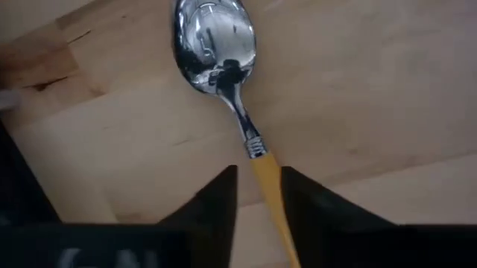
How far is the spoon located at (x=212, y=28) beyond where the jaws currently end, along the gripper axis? 0.030 m
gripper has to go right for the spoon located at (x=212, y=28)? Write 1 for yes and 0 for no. 0
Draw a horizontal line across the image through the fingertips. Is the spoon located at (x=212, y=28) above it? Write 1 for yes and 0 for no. 1
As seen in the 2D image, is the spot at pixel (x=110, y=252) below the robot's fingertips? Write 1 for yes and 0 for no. 1
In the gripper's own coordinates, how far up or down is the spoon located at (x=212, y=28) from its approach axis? up 0.065 m
